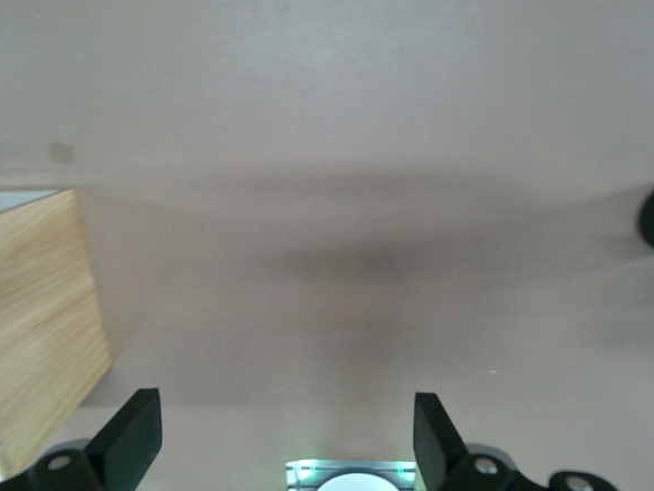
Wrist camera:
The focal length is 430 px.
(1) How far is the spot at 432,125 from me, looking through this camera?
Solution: 490 mm
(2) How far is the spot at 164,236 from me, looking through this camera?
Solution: 545 mm
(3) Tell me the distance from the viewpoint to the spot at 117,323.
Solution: 591 mm
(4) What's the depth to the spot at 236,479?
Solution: 681 mm
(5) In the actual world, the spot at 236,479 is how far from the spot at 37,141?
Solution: 565 mm
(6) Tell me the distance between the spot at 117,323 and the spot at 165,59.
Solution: 354 mm
